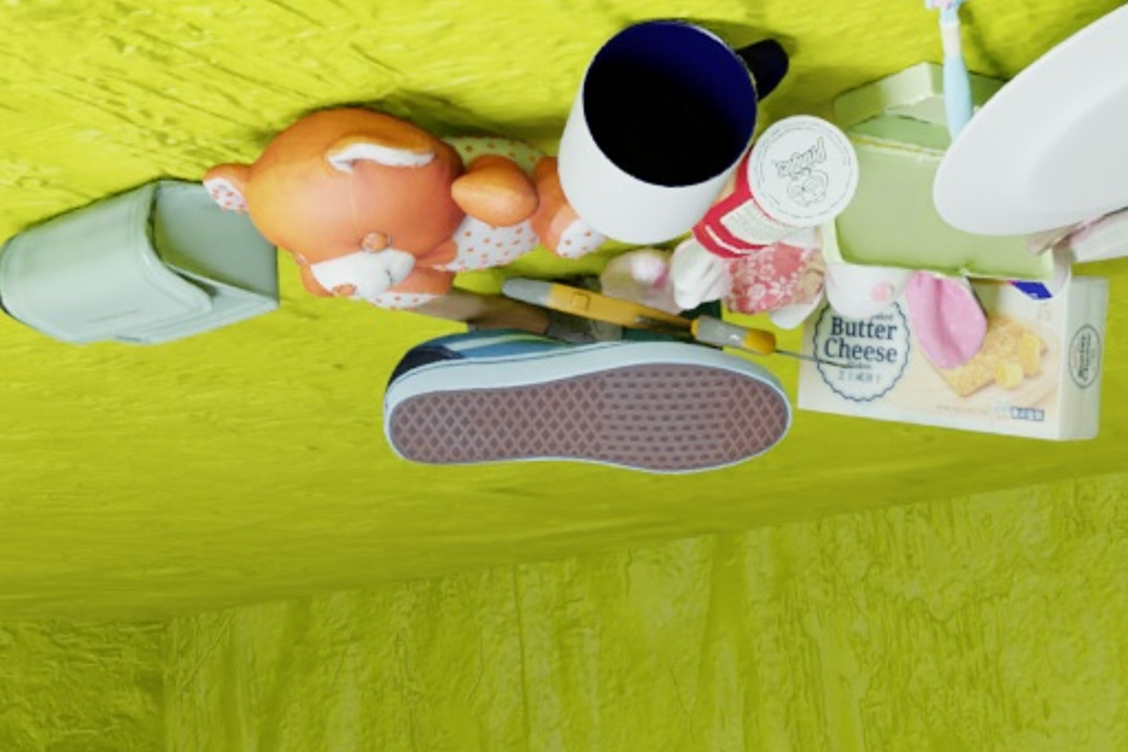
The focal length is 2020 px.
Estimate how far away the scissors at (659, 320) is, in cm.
121.5
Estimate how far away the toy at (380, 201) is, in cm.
98.7
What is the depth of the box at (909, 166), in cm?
108.8
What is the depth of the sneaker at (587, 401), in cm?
122.7
